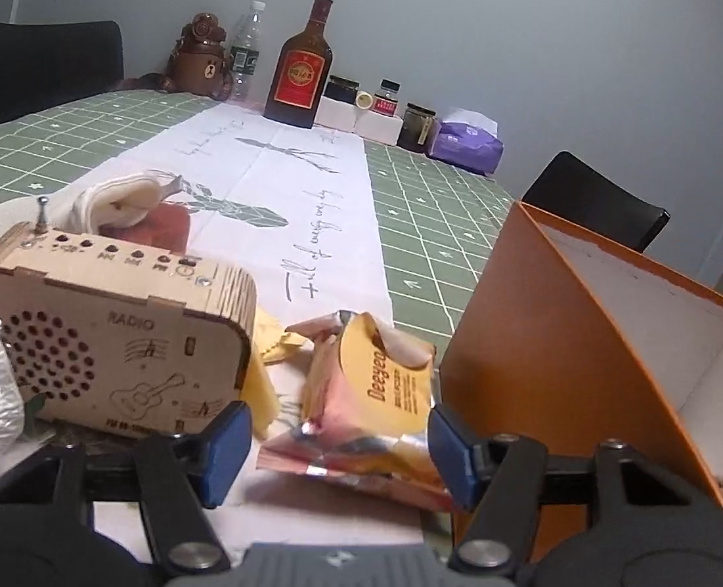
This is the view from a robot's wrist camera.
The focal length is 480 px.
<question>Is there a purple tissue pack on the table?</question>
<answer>Yes, near the far end.</answer>
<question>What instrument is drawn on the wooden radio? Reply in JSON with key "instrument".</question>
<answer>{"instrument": "guitar"}</answer>
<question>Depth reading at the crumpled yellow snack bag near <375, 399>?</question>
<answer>Roughly 20.6 centimeters</answer>
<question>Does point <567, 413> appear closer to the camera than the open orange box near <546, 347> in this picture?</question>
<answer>Yes</answer>
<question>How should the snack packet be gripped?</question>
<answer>Grip it gently by its sides so the wrapper doesn't burst and the contents aren't crushed.</answer>
